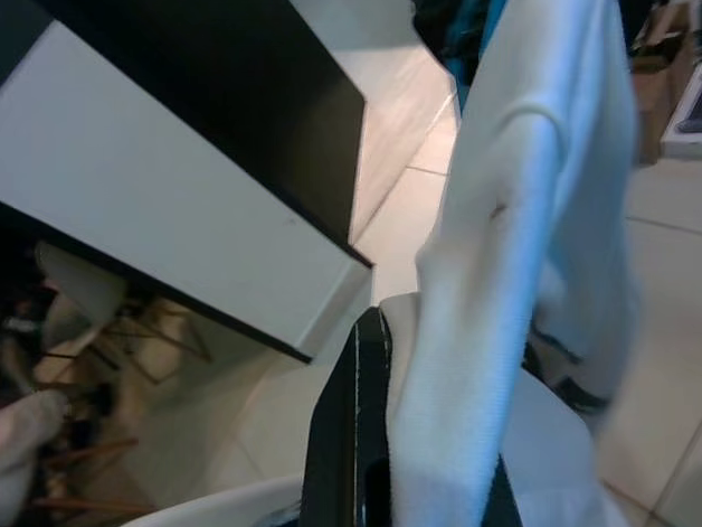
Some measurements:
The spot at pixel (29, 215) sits 83 centimeters from the camera.
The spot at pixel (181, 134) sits 91 centimeters from the camera.
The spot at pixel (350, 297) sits 133 centimeters from the camera.
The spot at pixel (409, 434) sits 6 centimeters from the camera.
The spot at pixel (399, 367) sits 7 centimeters from the camera.
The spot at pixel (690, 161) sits 103 centimeters from the camera.
